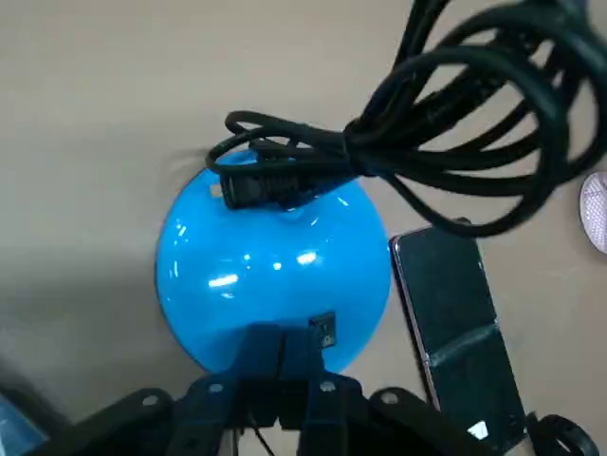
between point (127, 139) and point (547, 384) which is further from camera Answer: point (547, 384)
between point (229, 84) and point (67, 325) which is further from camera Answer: point (229, 84)
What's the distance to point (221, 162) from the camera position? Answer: 20.1 centimetres
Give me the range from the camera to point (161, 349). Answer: 18.5 centimetres
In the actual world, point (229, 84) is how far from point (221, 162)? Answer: 5.2 centimetres
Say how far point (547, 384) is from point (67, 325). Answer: 34.0 centimetres
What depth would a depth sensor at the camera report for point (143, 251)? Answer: 18.7 centimetres
